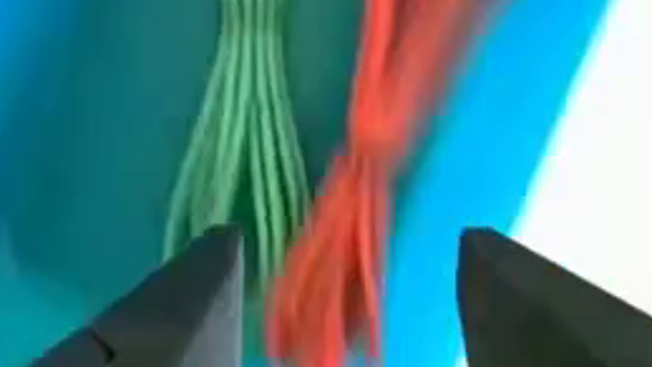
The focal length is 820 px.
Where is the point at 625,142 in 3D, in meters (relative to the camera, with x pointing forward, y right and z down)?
(0.235, 0.084, -0.012)

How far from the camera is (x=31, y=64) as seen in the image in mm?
203

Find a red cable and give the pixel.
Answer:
(358, 217)

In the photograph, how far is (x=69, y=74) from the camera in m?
0.217

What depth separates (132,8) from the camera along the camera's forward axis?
0.213 meters

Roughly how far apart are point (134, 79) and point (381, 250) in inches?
3.15

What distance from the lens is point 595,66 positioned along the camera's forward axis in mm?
230

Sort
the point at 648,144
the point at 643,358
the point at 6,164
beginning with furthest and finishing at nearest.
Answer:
the point at 648,144 → the point at 6,164 → the point at 643,358

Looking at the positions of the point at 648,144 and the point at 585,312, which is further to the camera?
the point at 648,144

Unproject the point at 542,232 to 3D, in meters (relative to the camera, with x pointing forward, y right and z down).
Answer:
(0.238, 0.061, 0.013)

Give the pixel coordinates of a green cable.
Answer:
(245, 152)

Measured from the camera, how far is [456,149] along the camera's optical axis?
212 millimetres

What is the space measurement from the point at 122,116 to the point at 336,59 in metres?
0.060

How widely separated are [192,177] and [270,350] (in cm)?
5.1

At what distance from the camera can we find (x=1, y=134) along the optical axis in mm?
203

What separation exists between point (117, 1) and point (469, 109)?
97mm

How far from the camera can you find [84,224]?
0.739 ft

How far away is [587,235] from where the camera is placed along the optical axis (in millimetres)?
239

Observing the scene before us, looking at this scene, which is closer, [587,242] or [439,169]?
[439,169]
